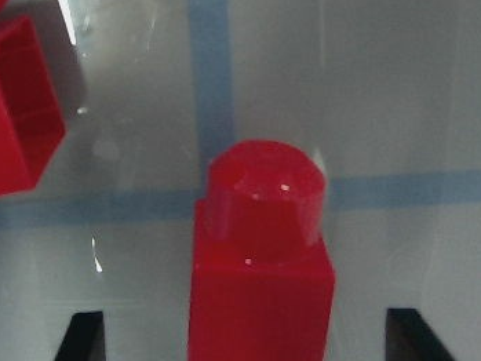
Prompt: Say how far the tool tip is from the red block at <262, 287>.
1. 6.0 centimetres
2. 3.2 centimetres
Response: 2

